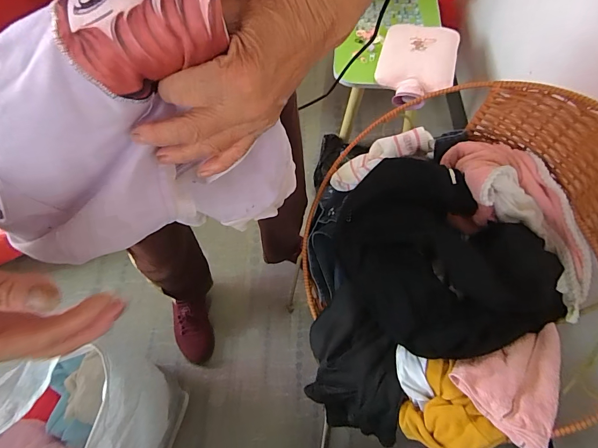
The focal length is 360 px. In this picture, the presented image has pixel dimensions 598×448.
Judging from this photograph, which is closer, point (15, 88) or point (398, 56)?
point (15, 88)

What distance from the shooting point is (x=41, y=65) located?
0.198 meters

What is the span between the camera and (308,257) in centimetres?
66.5

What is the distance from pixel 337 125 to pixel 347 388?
911mm

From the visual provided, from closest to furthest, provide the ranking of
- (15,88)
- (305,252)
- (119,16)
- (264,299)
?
(119,16), (15,88), (305,252), (264,299)

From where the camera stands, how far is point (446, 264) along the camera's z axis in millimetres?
528

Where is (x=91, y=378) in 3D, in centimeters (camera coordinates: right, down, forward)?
(-42.5, 31.7, 72.3)

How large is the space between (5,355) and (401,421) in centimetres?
49.6

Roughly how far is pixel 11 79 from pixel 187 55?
10.6cm

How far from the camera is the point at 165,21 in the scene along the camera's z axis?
0.183 metres

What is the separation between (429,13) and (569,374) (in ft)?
3.203

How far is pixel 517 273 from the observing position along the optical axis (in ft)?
1.670

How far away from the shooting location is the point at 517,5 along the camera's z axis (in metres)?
0.818

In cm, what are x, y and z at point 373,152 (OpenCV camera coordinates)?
(13.3, -12.7, 64.5)

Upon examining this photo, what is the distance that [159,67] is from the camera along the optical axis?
197 mm

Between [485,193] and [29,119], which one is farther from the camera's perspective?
[485,193]

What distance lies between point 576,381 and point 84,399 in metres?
0.839

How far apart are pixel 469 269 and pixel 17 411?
77.0 centimetres

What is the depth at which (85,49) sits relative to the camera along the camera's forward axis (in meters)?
0.189

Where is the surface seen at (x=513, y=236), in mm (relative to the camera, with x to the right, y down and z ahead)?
(308, 18, 518)

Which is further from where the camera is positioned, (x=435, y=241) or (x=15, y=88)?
(x=435, y=241)

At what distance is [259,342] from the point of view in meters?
0.909

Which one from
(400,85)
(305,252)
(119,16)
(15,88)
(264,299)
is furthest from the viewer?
(264,299)
